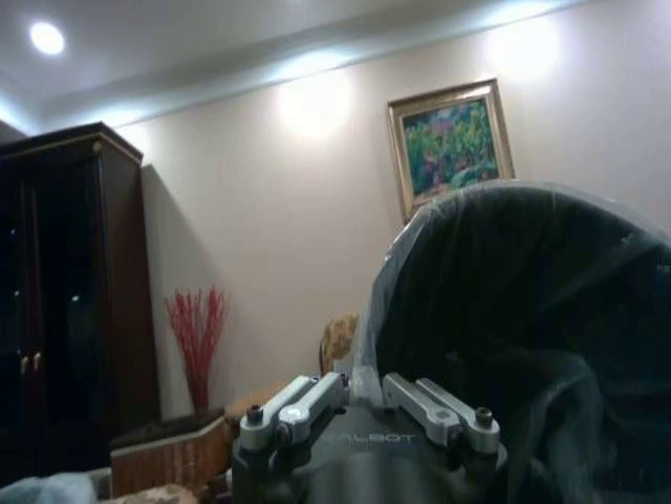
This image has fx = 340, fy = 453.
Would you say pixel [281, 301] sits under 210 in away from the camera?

Yes.

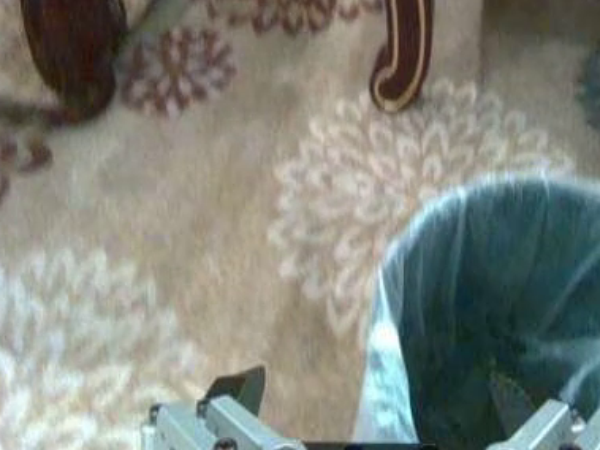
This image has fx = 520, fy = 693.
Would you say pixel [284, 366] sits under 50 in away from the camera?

Yes.

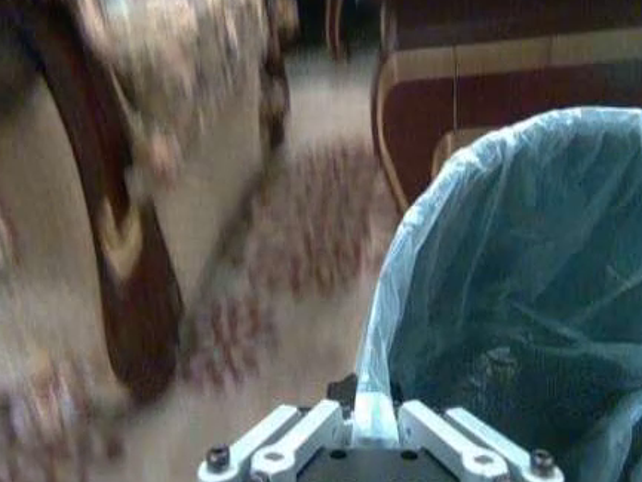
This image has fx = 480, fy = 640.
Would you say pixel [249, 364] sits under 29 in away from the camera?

No.

